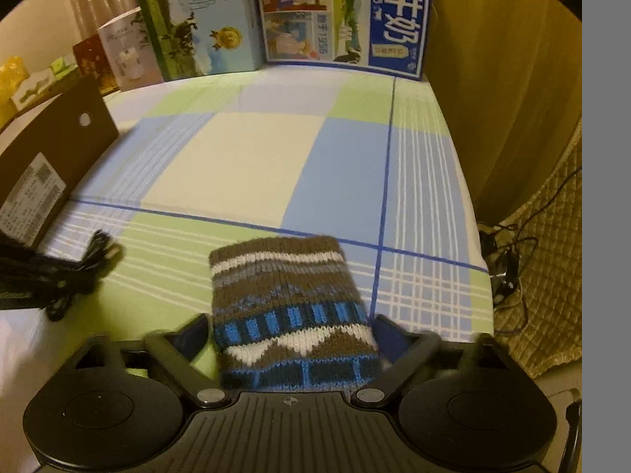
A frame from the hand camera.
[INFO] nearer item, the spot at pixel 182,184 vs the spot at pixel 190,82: The spot at pixel 182,184
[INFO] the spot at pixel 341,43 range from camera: 13.7 in
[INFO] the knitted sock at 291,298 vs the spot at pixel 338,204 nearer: The knitted sock at 291,298
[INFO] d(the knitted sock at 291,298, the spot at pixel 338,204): 4.4 in
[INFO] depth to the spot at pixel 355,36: 13.0 in
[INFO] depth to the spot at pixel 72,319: 6.9 in
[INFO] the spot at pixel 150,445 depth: 1.5 in
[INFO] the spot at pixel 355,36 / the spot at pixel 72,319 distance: 20.7 in
